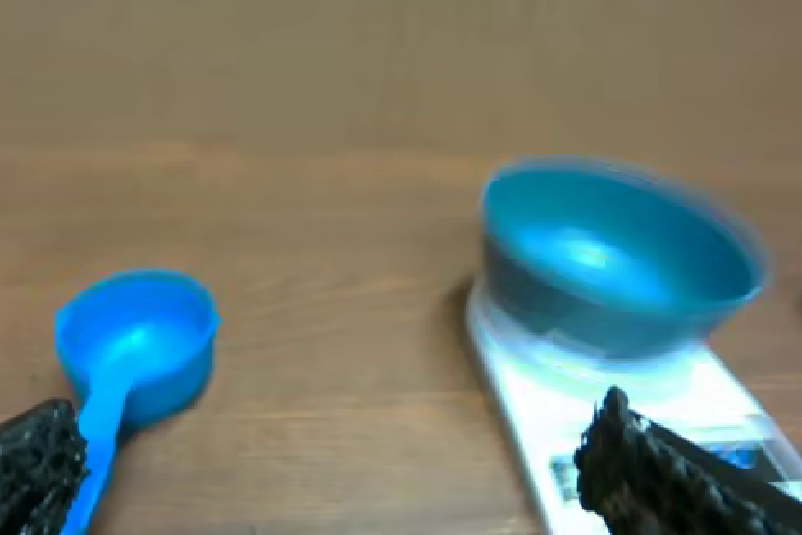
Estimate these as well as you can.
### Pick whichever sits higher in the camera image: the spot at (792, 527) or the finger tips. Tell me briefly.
The finger tips are higher in the camera image.

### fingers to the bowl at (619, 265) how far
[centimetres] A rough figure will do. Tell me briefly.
Roughly 37 centimeters.

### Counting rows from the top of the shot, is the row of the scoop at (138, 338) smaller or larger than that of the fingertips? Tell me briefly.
The row number is smaller for the scoop at (138, 338).

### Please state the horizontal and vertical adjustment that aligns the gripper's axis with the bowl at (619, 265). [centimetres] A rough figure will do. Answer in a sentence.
In the gripper frame, pointing the fingers straight at the bowl at (619, 265) calls for a shift of 21 centimeters to the right and 12 centimeters down.

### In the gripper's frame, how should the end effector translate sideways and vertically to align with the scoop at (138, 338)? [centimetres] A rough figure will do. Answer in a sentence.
You'd move 13 centimeters to the left and 14 centimeters down.

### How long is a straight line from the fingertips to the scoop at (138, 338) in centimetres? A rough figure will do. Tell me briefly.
Close to 29 centimeters.

